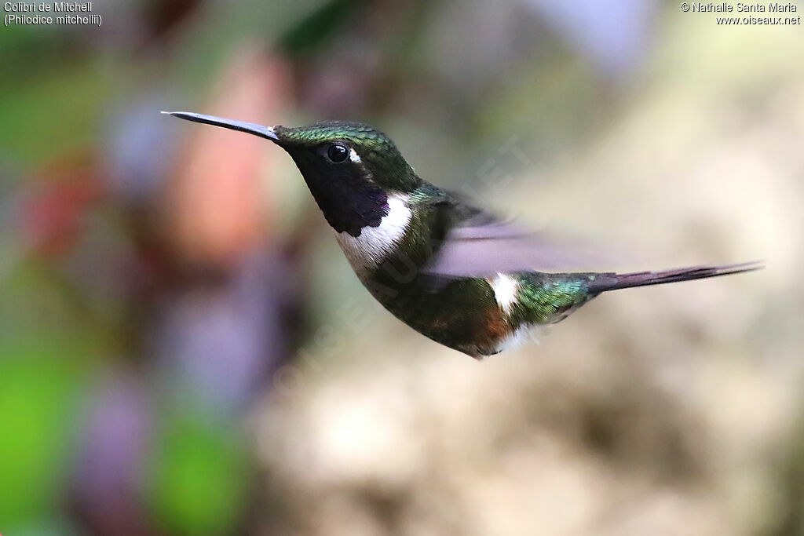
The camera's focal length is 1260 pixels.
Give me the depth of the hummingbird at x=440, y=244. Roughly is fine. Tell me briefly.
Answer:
The hummingbird at x=440, y=244 appears at a camera distance of 6in.
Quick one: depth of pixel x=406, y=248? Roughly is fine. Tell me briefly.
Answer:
The z-distance from the camera to pixel x=406, y=248 is 6in.
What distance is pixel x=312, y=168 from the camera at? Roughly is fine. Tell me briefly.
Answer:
From the viewpoint of this photo, pixel x=312, y=168 is 6in away.
